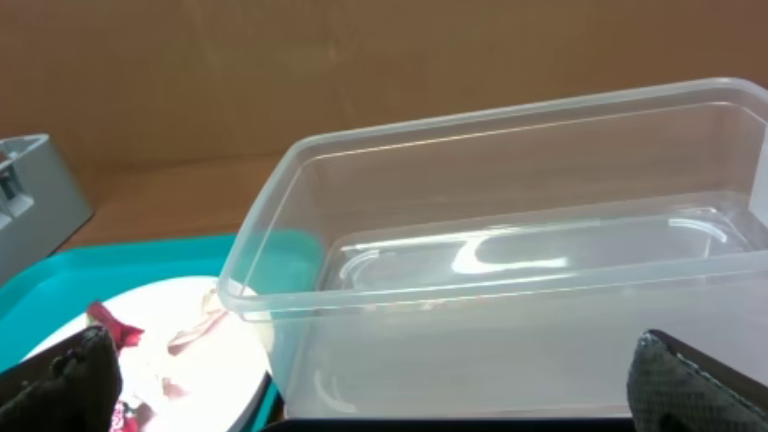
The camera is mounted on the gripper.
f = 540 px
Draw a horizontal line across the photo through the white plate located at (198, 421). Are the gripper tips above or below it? The gripper tips appear above the white plate located at (198, 421) in the photo.
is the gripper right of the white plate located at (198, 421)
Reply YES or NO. YES
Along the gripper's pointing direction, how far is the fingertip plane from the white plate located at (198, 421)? 146 millimetres more.
